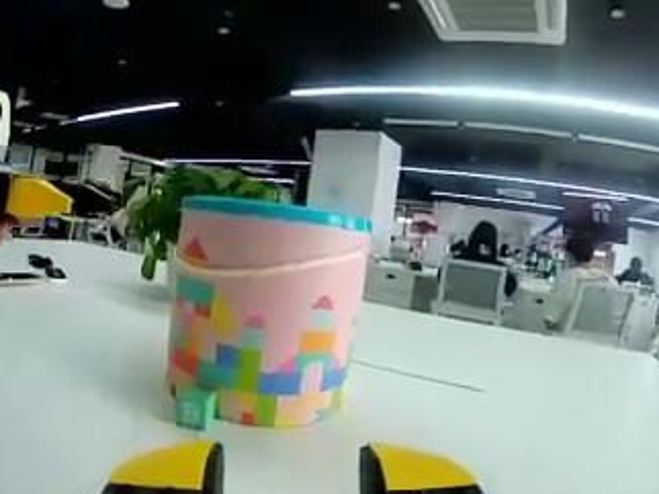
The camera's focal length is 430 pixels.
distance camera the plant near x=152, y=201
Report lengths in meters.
0.842 m.

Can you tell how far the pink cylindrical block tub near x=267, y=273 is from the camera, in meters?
0.364 m.

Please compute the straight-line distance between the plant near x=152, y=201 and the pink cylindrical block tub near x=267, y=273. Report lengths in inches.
21.5 in.

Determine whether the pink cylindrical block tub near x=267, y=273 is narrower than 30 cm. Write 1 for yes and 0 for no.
1

